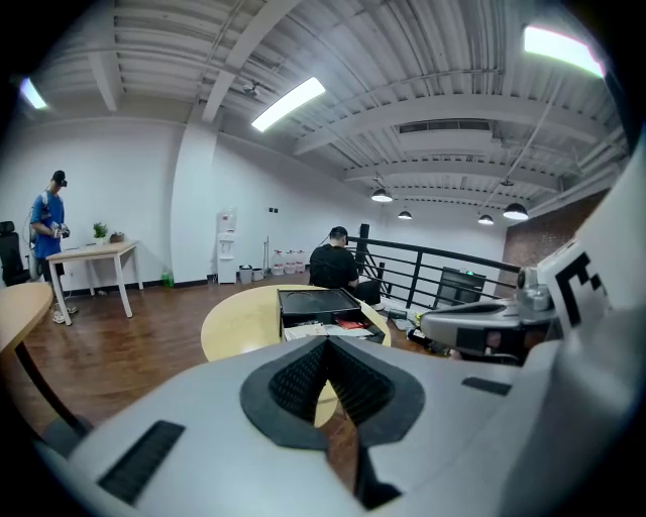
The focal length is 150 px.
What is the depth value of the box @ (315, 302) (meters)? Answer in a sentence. I'd say 0.45 m.
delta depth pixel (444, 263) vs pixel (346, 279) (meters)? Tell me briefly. 2.99 m behind.
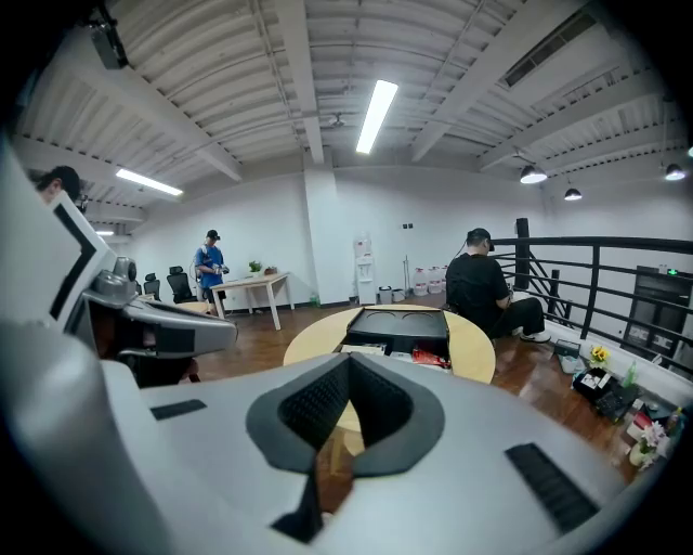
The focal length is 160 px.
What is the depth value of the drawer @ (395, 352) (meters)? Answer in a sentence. I'd say 0.35 m.
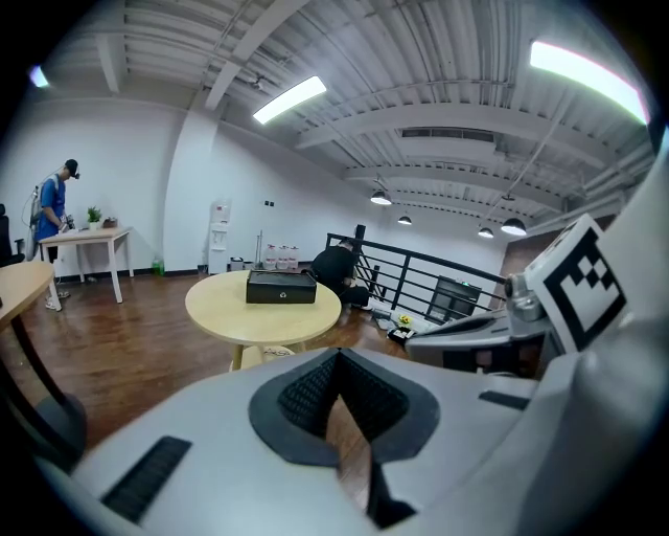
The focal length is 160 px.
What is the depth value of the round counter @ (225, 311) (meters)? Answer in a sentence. I'd say 0.41 m.
